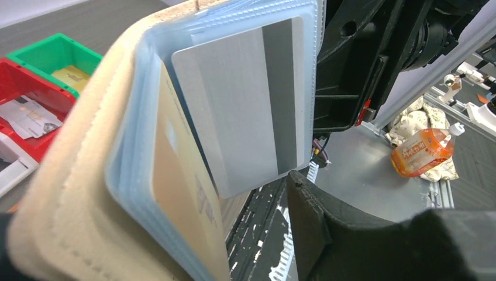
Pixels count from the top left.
**Question:** Relative to the camera, what is the 3D location of the grey card? Give three values in millimetres along the axes x right, y down, z forward.
**Answer:** (-3, -26, 93)

